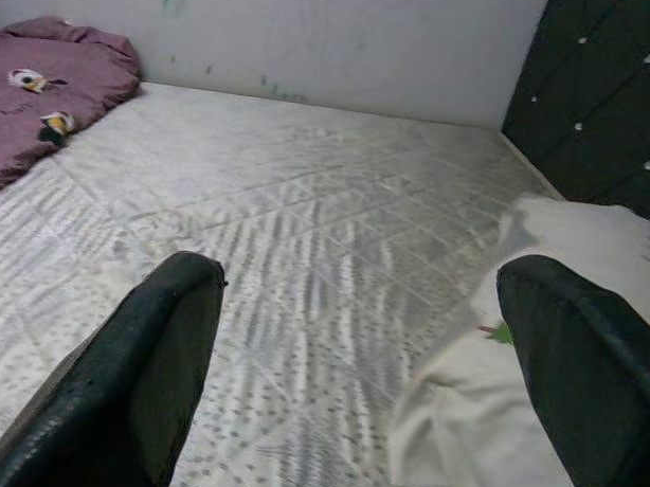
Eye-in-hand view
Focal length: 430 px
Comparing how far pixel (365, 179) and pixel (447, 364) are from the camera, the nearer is pixel (447, 364).
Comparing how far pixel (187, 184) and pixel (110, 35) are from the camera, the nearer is pixel (187, 184).
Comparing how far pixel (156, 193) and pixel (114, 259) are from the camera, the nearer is pixel (114, 259).
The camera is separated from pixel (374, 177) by 1.052 m.
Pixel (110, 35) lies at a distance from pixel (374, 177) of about 0.987 m.
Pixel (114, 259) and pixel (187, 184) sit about 0.273 m from each other.
